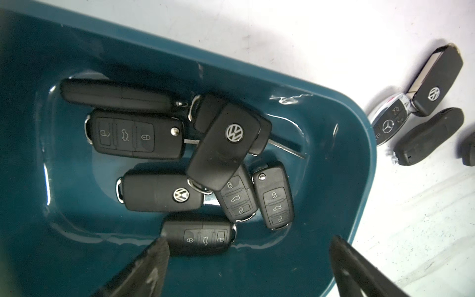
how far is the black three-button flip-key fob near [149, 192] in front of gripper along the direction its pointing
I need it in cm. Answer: Roughly 3.8 cm.
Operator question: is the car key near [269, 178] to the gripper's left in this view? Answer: No
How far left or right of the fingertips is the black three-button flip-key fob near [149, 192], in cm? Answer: From here, 7.4 cm left.
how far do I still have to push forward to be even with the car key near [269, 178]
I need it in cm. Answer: The car key near [269, 178]: 5.9 cm.
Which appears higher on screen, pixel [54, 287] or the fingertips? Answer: The fingertips are higher in the picture.
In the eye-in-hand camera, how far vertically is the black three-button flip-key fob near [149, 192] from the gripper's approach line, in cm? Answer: 0.2 cm up.
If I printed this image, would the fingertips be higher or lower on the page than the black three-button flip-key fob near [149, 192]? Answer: In the image, the fingertips appear lower than the black three-button flip-key fob near [149, 192].
